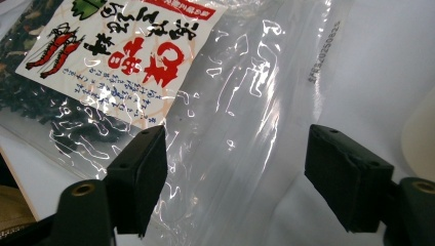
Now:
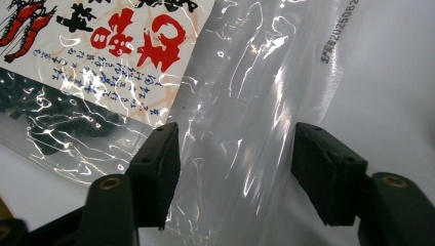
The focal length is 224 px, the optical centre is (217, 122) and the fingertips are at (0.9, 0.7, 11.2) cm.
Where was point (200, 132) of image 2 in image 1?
[190, 140]
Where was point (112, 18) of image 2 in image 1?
[126, 45]
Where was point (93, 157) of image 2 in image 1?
[101, 158]
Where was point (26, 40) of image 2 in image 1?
[58, 61]
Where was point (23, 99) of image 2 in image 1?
[49, 108]
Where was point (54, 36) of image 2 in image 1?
[80, 58]
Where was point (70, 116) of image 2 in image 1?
[85, 122]
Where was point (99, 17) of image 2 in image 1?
[116, 44]
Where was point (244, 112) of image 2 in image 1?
[230, 124]
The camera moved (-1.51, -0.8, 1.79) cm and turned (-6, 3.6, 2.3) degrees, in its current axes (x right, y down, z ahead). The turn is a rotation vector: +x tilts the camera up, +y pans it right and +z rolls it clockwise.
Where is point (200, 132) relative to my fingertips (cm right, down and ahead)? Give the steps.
In image 1: (190, 140)
Lens distortion: small
Without the rotation = (190, 140) rotated by (6, -3.6, -2.3) degrees = (176, 118)
Parallax in x = 176 - 200 = -24 px
Pixels from centre = 176 - 217 = -41 px
Depth = (focal length · move right - pixels from centre · move ahead) / parallax = (224 · (-1.51) - (-41) · 1.79) / (-24) = (-338.24 - (-73.39)) / (-24) = -264.85 / (-24) = 11.0 cm
Right of the camera = (x - centre x) · depth / focal length = (200 - 217) · 11.0 / 224 = -0.8 cm
Down from the camera = (y - centre y) · depth / focal length = (132 - 122) · 11.0 / 224 = 0.5 cm
Offset = (right, down, depth) - fingertips = (-0.8, 0.5, 11.0) - (0.9, 0.7, 11.2) = (-1.7, -0.2, -0.2) cm
Between the fingers? yes
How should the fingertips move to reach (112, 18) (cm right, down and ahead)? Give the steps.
In image 1: (126, 45)
Lens distortion: small
Without the rotation = (126, 45) rotated by (6, -3.6, -2.3) degrees = (101, 19)
Parallax in x = 101 - 112 = -11 px
Pixels from centre = 101 - 217 = -116 px
Depth = (focal length · move right - pixels from centre · move ahead) / parallax = (224 · (-1.51) - (-116) · 1.79) / (-11) = (-338.24 - (-207.64)) / (-11) = -130.6 / (-11) = 11.9 cm
Right of the camera = (x - centre x) · depth / focal length = (112 - 217) · 11.9 / 224 = -5.6 cm
Down from the camera = (y - centre y) · depth / focal length = (18 - 122) · 11.9 / 224 = -5.5 cm
Offset = (right, down, depth) - fingertips = (-5.6, -5.5, 11.9) - (0.9, 0.7, 11.2) = (-6.5, -6.2, 0.7) cm
Between the fingers? no
